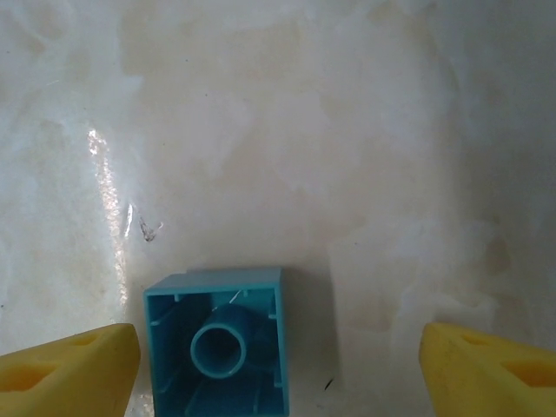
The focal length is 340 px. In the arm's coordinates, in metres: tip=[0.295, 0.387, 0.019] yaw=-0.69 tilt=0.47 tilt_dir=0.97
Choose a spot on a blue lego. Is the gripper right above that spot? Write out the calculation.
Blue lego: pixel (218, 343)
Where the gripper would land: (280, 341)
Gap right in the picture ≈ -0.015 m
Gap up in the picture ≈ 0.001 m
Picture right, in the arm's axes = (cos(yaw), sin(yaw)) = (cos(-0.69), sin(-0.69)) = (0.771, -0.637)
Picture up, in the arm's axes = (-sin(yaw), cos(yaw)) = (0.637, 0.771)
Move = gap right * picture right + gap up * picture up = -0.015 * (0.771, -0.637) + 0.001 * (0.637, 0.771) = (-0.011, 0.010) m
New position = tip + move = (0.295, 0.387) + (-0.011, 0.010) = (0.284, 0.397) m
Length of the move = sqrt((-0.011)^2 + 0.010^2) = 0.015 m
Lined up (within 0.02 m)? 0.015 < 0.02, so yes
